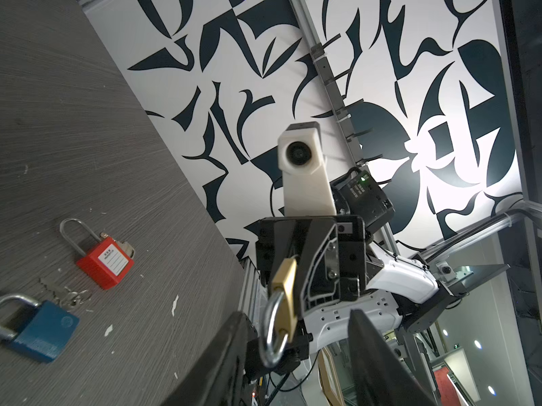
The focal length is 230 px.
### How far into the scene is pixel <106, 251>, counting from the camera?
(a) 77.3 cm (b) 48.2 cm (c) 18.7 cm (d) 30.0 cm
d

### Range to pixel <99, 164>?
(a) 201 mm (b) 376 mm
b

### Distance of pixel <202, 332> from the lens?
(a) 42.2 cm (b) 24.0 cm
a

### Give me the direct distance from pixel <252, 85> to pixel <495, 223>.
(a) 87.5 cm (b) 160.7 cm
a

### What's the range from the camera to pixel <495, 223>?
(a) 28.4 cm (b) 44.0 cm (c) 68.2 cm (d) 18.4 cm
c

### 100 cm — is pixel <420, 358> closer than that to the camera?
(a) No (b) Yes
b

